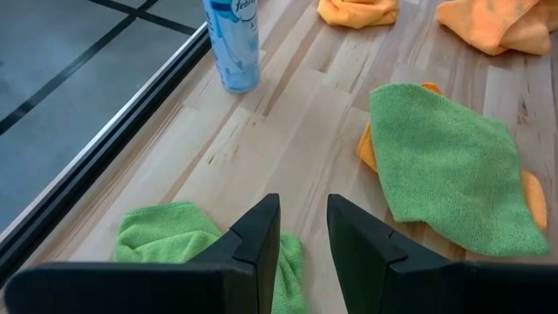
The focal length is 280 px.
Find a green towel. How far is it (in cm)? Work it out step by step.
Location: (448, 161)
Opposite edges: (422, 87), (476, 251)
Size in pixels = √((476 − 422)² + (251 − 87)²) = 173 px
Actual size ≈ 17.5 cm
Depth = focal length × actual size / size in pixels = 280 × 17.5 / 173 = 28.3 cm
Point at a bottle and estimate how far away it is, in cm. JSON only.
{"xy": [231, 14], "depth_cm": 29.4}
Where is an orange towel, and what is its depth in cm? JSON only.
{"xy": [534, 193], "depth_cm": 31.2}
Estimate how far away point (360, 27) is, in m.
0.469
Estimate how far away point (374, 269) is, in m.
0.066
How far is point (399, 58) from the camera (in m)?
0.440
